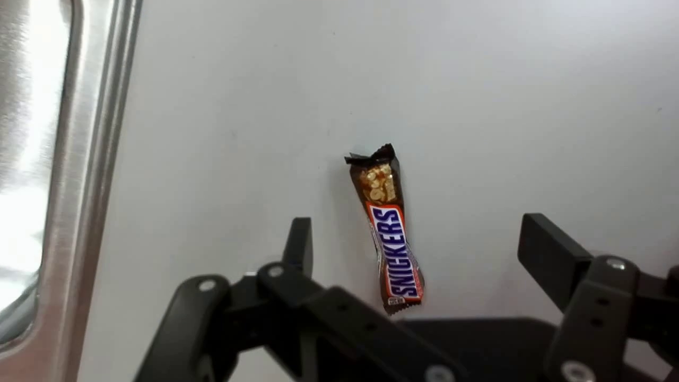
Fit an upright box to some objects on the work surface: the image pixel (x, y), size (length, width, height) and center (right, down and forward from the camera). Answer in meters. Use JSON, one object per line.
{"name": "snickers candy bar", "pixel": [375, 178], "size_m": [0.124, 0.032, 0.027], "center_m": [0.035, 0.030, 0.276]}

